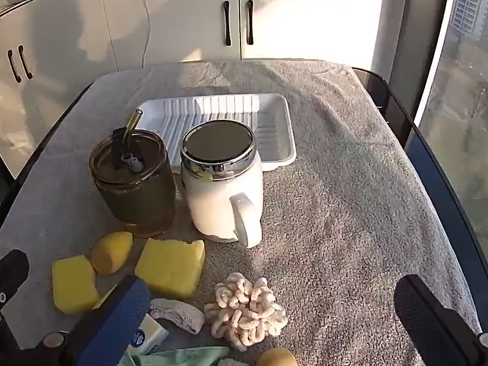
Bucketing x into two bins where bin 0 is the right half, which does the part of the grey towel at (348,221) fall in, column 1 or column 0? column 0
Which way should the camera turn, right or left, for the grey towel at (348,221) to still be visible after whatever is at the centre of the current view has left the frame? right
